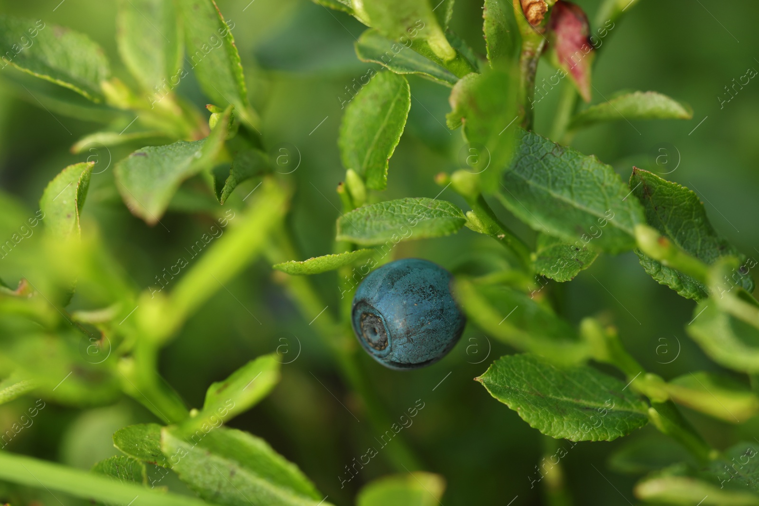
the green leaf at pixel <565, 398> to the blueberry at pixel <407, 314> straight line: 13 mm.
the blueberry at pixel <407, 314> range from camera: 69 mm.
the green leaf at pixel <565, 398> distance from viewpoint: 64 mm.
the spot at pixel <397, 53> camera depth: 68 mm.
